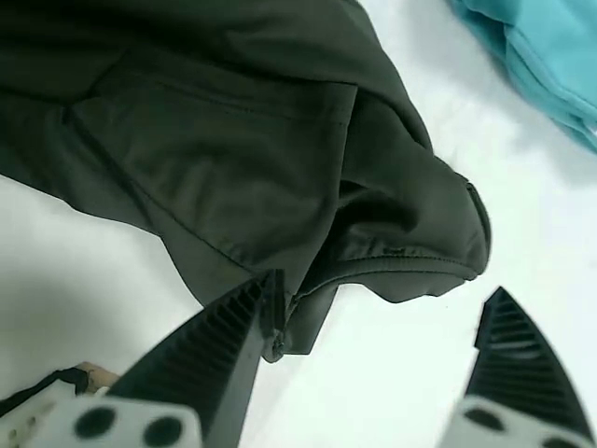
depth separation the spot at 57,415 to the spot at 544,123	0.171 m
